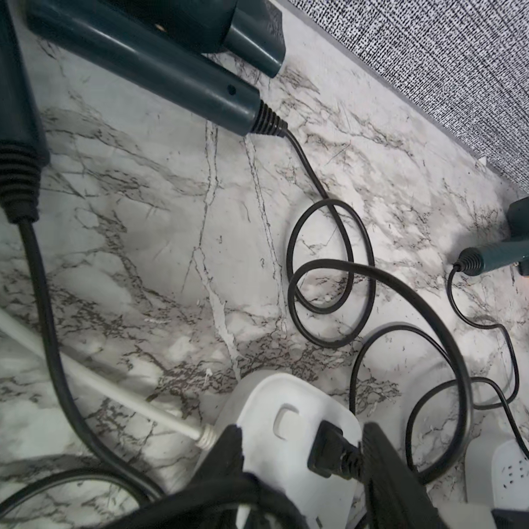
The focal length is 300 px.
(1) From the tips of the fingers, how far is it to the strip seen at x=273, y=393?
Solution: 2.0 in
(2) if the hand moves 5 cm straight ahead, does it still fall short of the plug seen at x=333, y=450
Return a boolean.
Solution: false
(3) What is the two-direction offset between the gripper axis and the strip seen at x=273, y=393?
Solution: 0.5 in to the left, then 1.1 in down
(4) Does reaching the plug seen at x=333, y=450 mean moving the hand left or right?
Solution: right
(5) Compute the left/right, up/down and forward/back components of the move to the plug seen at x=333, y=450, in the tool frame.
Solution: 0.7 in to the right, then 1.9 in down, then 1.1 in forward
